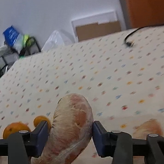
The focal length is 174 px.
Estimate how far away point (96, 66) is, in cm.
35.5
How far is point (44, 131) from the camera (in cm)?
11.2
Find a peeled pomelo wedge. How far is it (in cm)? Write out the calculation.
Location: (68, 133)
Opposite edges: (51, 128), (87, 145)
Apparent span = √((87 − 51)² + (145 − 128)²) = 40 px
Real span ≈ 2.9 cm
Distance = focal length × real span ÷ apparent span = 174 × 2.9 ÷ 40 = 12.6 cm
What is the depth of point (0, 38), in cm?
198.9
